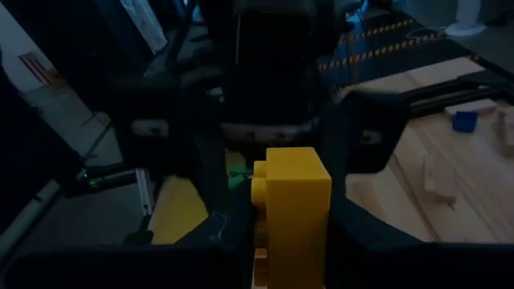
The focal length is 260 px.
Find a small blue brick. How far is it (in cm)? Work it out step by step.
Pixel: (464, 120)
Endpoints: (465, 111), (465, 132)
Size in the image = 132 - 111 = 21 px
Actual size ≈ 3.6 cm
Distance from the camera = focal length · actual size / size in the image = 260 · 3.6 / 21 = 44.6 cm
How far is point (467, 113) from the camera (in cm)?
46.5
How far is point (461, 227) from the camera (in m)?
0.35
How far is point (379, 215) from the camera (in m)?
0.39
